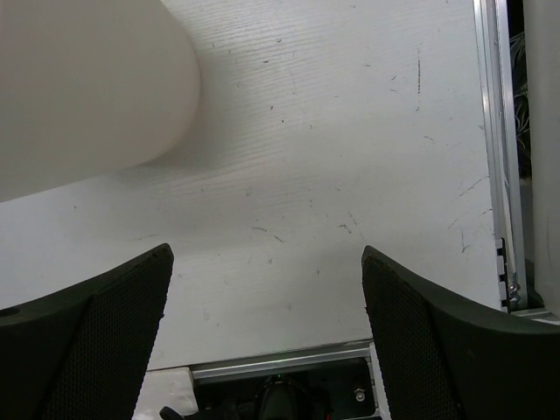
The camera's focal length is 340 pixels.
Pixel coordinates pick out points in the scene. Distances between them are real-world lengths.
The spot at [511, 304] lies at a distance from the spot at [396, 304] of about 35 centimetres.
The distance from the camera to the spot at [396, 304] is 10 centimetres.
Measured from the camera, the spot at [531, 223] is 37 centimetres away.
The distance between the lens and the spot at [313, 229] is 35 centimetres.
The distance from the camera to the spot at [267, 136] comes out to 33 centimetres.
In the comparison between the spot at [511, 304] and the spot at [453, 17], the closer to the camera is the spot at [453, 17].
